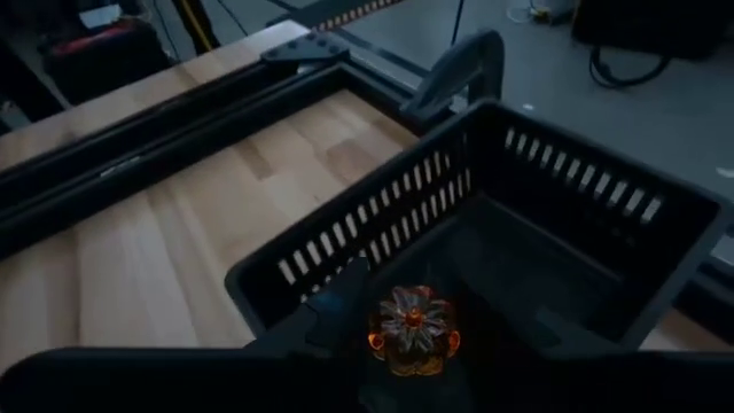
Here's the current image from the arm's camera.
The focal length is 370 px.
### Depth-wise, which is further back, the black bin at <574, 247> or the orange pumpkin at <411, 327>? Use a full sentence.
From the camera's viewpoint, the farther of the black bin at <574, 247> and the orange pumpkin at <411, 327> is the black bin.

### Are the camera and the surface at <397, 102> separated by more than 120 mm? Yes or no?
Yes

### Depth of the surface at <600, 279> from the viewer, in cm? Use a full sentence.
Measured from the camera, the surface at <600, 279> is 17.4 cm away.

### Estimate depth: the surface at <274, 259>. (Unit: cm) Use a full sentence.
The camera is separated from the surface at <274, 259> by 14.9 cm.

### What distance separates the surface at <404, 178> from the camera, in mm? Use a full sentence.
Along the camera's viewing axis, the surface at <404, 178> is 179 mm out.

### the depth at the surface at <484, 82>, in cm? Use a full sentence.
Seen from the camera, the surface at <484, 82> lies at a depth of 27.7 cm.

